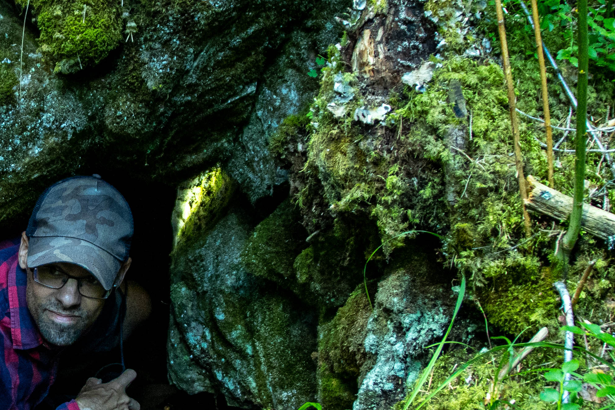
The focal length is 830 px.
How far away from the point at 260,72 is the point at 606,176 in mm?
1857

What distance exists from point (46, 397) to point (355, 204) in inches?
100.0

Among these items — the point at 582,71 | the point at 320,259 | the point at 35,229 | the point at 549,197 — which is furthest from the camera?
the point at 35,229

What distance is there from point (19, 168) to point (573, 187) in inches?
101

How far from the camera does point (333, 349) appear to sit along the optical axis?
3.15 meters

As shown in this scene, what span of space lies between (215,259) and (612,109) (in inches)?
89.4

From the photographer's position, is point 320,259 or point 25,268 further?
point 25,268

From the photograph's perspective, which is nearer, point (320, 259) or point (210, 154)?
point (320, 259)

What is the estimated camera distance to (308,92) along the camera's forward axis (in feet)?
12.7

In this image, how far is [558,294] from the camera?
2.54 m

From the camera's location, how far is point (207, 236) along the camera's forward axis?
4.49m

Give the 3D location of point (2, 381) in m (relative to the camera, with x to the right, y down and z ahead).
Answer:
(-1.50, 0.86, 4.25)

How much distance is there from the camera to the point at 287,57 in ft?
12.8

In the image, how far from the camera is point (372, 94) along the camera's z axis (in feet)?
9.80

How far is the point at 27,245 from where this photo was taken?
4.16 m

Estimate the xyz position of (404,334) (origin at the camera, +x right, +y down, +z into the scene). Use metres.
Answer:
(0.33, 0.43, 2.83)

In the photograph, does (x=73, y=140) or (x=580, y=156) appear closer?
(x=580, y=156)

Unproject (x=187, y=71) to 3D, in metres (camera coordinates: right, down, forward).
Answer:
(-0.55, -0.62, 3.79)

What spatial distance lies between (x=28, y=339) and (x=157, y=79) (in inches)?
59.6

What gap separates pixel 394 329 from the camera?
9.36 feet

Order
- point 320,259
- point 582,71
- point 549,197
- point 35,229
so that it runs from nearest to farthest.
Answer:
point 582,71 → point 549,197 → point 320,259 → point 35,229

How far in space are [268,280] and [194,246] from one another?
2.26 feet

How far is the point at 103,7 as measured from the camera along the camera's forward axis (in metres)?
3.58
